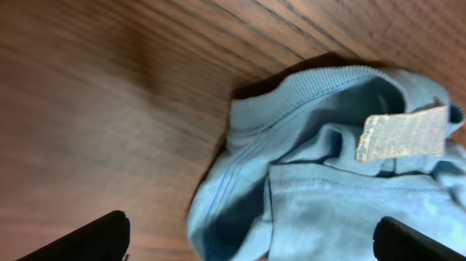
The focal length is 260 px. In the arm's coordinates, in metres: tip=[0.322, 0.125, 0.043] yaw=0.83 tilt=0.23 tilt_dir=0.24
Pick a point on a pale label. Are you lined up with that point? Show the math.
Pale label: pixel (393, 136)
Where the gripper would land: (234, 150)
Error right in the image ≈ 0.072 m
Error up in the image ≈ 0.013 m
Image right, in the arm's axes = (cos(yaw), sin(yaw)) = (cos(0.83), sin(0.83)) = (0.675, 0.738)
Image up, in the arm's axes = (-sin(yaw), cos(yaw)) = (-0.738, 0.675)
Move = error right × image right + error up × image up = 0.072 × (0.675, 0.738) + 0.013 × (-0.738, 0.675) = (0.039, 0.062) m
Target = tip + move = (0.322, 0.125) + (0.039, 0.062) = (0.361, 0.187) m
Distance to move = √(0.039² + 0.062²) = 0.073 m
Lined up (within 0.02 m)? 0.073 ≥ 0.02, so no
